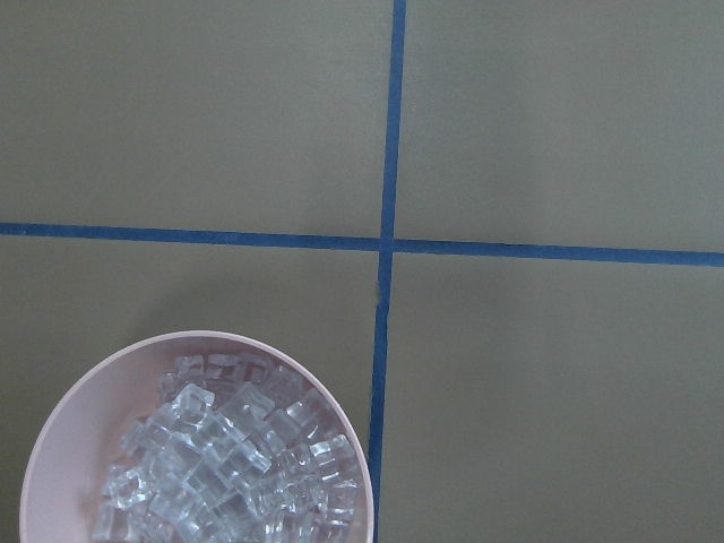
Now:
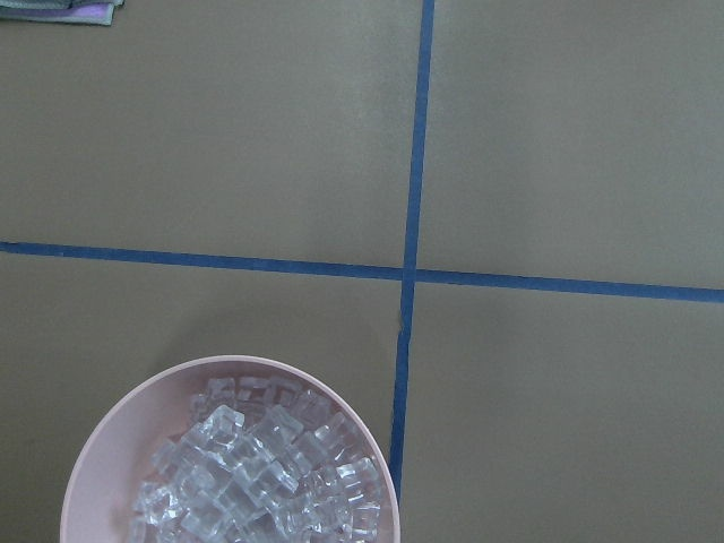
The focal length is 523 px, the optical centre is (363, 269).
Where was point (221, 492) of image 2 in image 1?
[190, 474]
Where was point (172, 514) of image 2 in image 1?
[141, 497]
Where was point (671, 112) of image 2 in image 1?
[659, 67]
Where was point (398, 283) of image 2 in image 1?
[375, 254]
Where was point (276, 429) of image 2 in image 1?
[246, 407]
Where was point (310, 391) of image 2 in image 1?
[281, 368]
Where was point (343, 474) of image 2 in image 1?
[317, 452]
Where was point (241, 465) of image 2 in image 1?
[211, 445]
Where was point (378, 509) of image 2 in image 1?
[355, 488]
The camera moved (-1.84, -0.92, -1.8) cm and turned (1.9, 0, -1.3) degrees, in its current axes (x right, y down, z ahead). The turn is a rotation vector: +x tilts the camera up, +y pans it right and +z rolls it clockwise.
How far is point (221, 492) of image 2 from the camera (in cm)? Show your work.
In image 1: (190, 474)
Lens distortion: small
With the camera's turn undone = (190, 474) rotated by (-1.9, 0, 1.3) degrees = (183, 490)
Disparity in x = 183 − 221 = -38 px
Pixels from centre = 183 − 363 = -180 px
Depth = (focal length × move right − pixels from centre × move ahead) / disparity = (523 × (-1.84) − (-180) × (-1.8)) / (-38) = (-962.32 − 324) / (-38) = -1286.32 / (-38) = 33.9 cm
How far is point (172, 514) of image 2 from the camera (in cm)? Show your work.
In image 1: (141, 497)
Lens distortion: small
With the camera's turn undone = (141, 497) rotated by (-1.9, 0, 1.3) degrees = (132, 513)
Disparity in x = 132 − 172 = -40 px
Pixels from centre = 132 − 363 = -231 px
Depth = (focal length × move right − pixels from centre × move ahead) / disparity = (523 × (-1.84) − (-231) × (-1.8)) / (-40) = (-962.32 − 415.8) / (-40) = -1378.12 / (-40) = 34.5 cm
